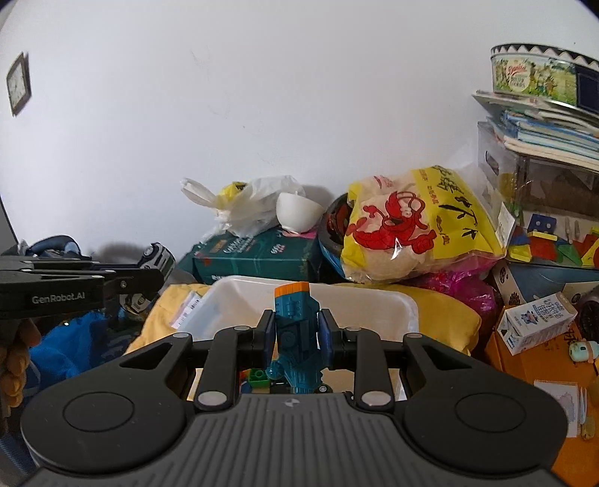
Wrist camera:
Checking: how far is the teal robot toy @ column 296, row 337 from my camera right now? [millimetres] 120 millimetres
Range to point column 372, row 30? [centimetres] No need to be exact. 36 centimetres
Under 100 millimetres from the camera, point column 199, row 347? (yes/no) yes
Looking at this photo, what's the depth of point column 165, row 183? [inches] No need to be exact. 25 inches
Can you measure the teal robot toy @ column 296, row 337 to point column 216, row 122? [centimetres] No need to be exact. 54 centimetres
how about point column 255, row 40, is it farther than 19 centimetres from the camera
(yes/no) yes
